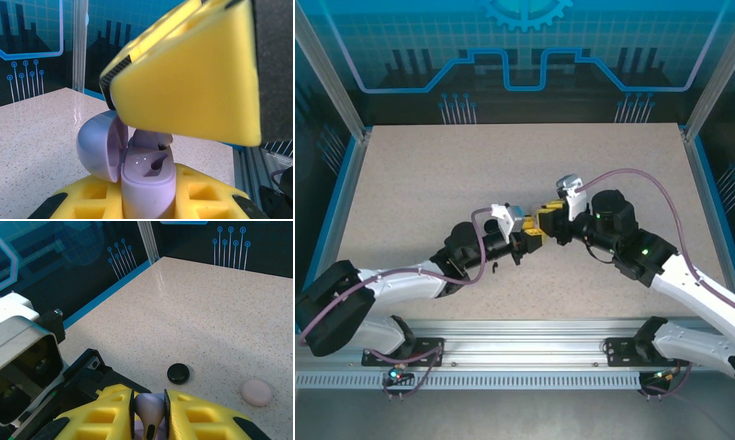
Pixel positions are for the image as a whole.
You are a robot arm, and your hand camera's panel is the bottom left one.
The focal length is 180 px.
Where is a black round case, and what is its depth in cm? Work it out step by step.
Location: (178, 373)
Endpoints: (167, 373), (189, 373)
Apparent span = 189 - 167 = 22 px
Actual span ~ 4.8 cm
Depth = focal length * actual span / apparent span = 180 * 4.8 / 22 = 39.3 cm
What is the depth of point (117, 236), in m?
0.728
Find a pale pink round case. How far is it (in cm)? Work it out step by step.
Location: (257, 392)
Endpoints: (257, 379), (257, 406)
Apparent span = 406 - 379 = 27 px
Actual span ~ 4.9 cm
Depth = focal length * actual span / apparent span = 180 * 4.9 / 27 = 32.7 cm
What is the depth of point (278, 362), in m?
0.359
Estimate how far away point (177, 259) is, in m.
0.775
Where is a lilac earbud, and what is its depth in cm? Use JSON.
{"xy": [148, 412], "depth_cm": 8.4}
